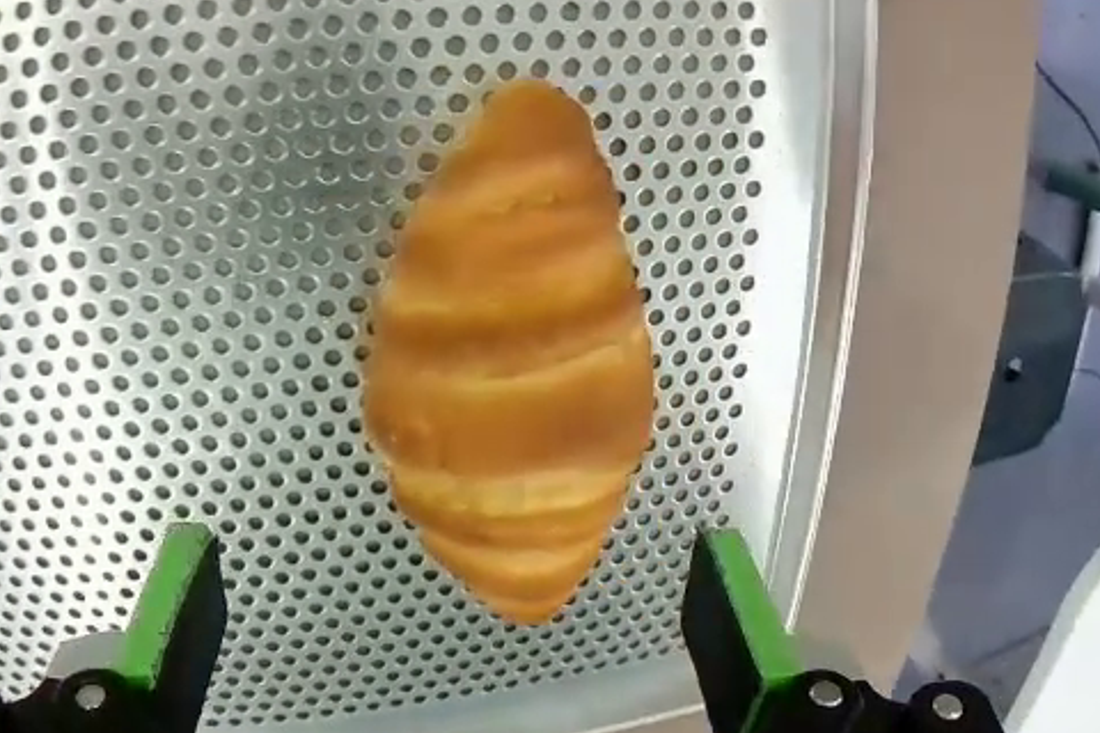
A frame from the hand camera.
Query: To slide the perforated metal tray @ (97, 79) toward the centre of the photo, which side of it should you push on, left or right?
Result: Left
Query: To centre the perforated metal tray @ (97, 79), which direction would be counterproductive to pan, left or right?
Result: Right
